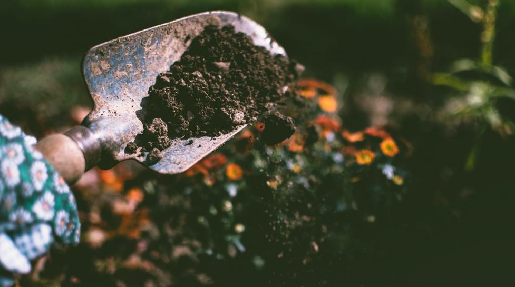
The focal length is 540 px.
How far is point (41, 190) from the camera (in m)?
0.334
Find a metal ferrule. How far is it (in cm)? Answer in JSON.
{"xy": [86, 145], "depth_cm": 37.4}
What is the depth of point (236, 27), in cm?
50.3
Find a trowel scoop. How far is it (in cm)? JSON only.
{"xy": [127, 91], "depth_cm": 45.1}
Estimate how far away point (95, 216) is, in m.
0.574
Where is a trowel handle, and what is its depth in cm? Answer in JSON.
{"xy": [71, 152], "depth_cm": 36.2}
